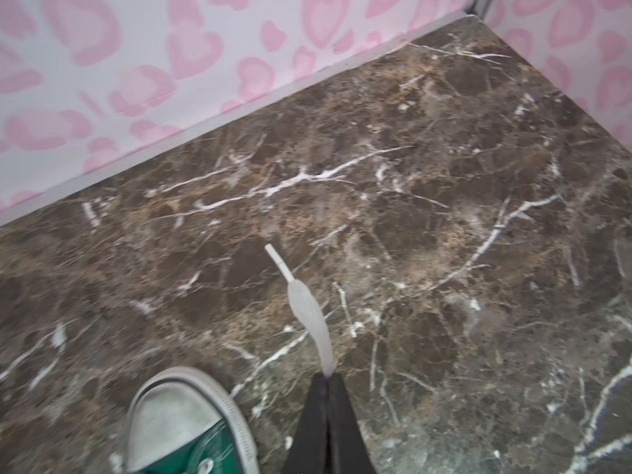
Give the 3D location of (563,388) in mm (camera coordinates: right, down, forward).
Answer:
(232, 132, 239)

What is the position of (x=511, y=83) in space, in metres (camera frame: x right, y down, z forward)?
(0.283, -0.208, 0.373)

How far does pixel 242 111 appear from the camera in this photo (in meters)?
0.38

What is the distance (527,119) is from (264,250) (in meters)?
0.38

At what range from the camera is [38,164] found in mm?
332

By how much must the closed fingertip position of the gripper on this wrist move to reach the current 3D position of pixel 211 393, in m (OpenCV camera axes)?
(-0.090, 0.073, 0.133)

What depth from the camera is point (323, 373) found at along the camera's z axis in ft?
0.81

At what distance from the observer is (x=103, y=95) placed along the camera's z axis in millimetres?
311

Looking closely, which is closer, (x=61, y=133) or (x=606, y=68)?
(x=61, y=133)

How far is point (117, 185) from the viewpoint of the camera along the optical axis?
0.34 meters

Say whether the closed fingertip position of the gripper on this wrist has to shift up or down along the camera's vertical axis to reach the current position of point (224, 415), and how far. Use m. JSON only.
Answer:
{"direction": "down", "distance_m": 0.088}

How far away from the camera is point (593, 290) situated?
0.880 ft

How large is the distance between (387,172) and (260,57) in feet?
0.74

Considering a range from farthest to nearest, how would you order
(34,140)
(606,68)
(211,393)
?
(606,68), (34,140), (211,393)

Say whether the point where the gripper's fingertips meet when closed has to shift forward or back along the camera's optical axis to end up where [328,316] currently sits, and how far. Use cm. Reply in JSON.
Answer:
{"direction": "forward", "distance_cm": 17.8}

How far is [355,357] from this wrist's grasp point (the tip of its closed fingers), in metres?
0.18

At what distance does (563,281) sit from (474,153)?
0.549 ft

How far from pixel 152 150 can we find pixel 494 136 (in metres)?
0.45

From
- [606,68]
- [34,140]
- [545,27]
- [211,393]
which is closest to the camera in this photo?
[211,393]

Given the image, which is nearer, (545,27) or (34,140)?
(34,140)

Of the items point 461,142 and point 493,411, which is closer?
point 493,411

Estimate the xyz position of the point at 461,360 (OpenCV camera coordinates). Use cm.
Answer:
(14.1, 11.2, 25.2)

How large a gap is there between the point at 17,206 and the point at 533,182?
0.63 meters

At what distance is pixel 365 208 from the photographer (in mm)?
313

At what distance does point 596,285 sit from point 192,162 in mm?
482

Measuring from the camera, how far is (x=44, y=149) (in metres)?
0.32

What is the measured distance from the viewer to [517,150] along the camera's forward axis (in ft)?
1.09
